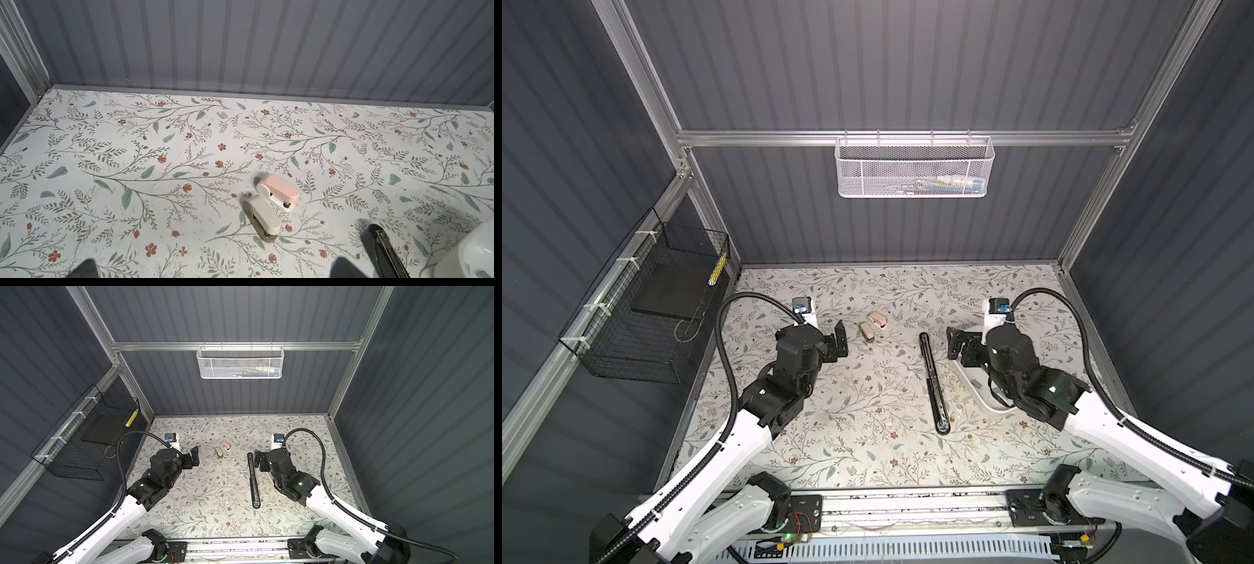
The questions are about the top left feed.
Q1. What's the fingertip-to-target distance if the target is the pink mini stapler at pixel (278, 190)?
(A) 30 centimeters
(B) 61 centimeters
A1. (A) 30 centimeters

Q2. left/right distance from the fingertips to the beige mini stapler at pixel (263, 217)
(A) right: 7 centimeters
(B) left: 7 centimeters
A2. (A) right: 7 centimeters

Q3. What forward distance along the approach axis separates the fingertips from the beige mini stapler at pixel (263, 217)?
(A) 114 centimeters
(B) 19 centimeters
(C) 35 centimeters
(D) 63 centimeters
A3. (B) 19 centimeters

